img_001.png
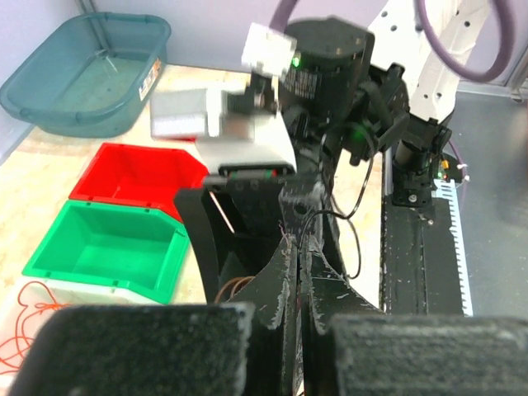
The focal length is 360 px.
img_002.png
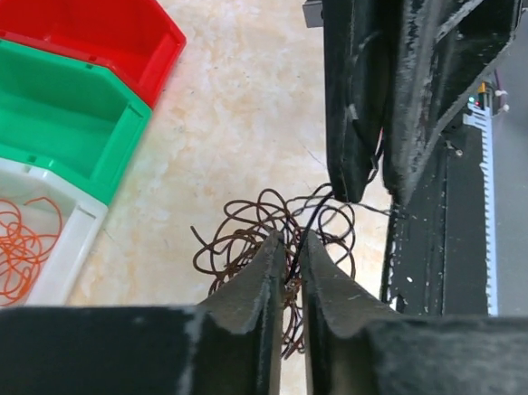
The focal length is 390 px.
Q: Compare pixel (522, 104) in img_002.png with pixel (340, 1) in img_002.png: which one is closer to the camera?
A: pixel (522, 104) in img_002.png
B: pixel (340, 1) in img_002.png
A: B
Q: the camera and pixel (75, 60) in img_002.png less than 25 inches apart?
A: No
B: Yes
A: B
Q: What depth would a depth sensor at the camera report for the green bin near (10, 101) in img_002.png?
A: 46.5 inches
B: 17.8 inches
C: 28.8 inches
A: B
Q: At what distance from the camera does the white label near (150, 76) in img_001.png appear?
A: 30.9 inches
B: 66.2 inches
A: A
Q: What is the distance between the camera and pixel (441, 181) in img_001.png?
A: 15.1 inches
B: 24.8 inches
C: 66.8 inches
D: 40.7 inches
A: B
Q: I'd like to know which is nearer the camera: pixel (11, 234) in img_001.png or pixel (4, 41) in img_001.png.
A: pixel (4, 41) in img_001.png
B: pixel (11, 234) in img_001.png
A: B
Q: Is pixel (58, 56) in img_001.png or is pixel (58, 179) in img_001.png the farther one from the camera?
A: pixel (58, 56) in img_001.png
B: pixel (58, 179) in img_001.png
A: A
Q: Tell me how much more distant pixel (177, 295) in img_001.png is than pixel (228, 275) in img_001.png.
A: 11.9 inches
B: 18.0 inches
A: A
